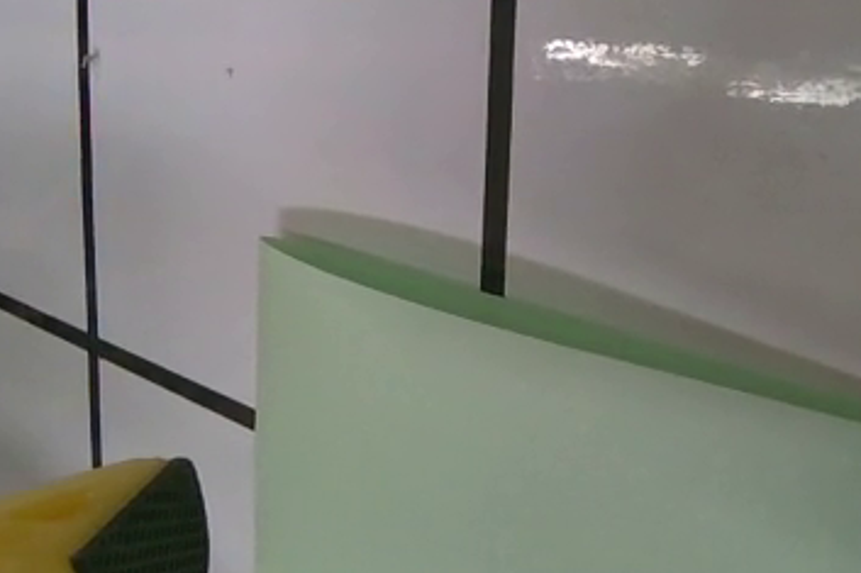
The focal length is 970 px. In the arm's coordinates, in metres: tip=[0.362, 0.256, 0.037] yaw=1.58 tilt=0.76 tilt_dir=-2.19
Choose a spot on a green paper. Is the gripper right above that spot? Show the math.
Green paper: pixel (535, 518)
Where the gripper would land: (661, 435)
Error right in the picture ≈ -0.018 m
Error up in the picture ≈ -0.015 m
Picture right, in the arm's axes = (cos(yaw), sin(yaw)) = (cos(1.58), sin(1.58)) = (-0.009, 1.000)
Picture up, in the arm's axes = (-sin(yaw), cos(yaw)) = (-1.000, -0.009)
Move = error right · picture right + error up · picture up = -0.018 · (-0.009, 1.000) + (-0.015) · (-1.000, -0.009) = (0.015, -0.018) m
Target = tip + move = (0.362, 0.256) + (0.015, -0.018) = (0.377, 0.238) m
Distance to move = √(0.015² + (-0.018)²) = 0.023 m
Lined up (within 0.02 m)? 0.023 ≥ 0.02, so no
